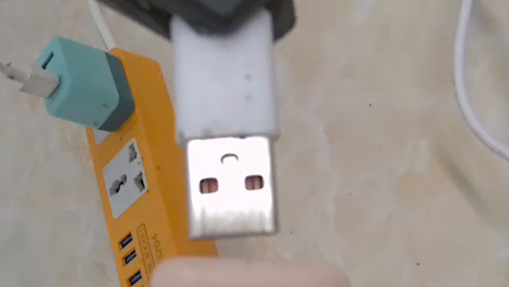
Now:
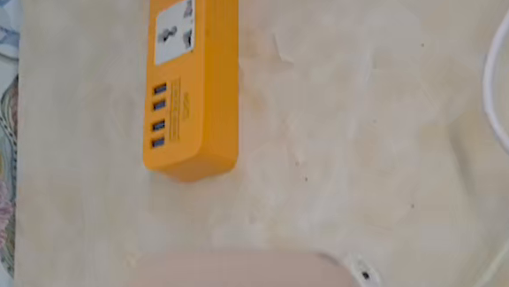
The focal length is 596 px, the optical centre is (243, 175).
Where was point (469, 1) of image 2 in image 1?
[399, 49]
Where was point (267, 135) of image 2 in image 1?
[247, 247]
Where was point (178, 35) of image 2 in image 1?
[129, 182]
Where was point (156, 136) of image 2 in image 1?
out of view
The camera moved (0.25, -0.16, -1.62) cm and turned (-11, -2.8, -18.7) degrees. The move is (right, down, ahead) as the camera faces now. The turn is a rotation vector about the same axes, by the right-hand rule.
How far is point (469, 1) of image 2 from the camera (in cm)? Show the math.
Same point in image 1: (399, 49)
Lens distortion: small, but non-square pixels can throw off triangulation
Depth: about 26.8 cm
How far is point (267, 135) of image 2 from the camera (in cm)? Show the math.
Same point in image 1: (247, 247)
Lens distortion: small
Without the rotation = (247, 247) rotated by (11, 2.8, 18.7) degrees = (271, 136)
Shift in x = 271 - 267 = 4 px, too small to triangulate
Depth: about 33.2 cm
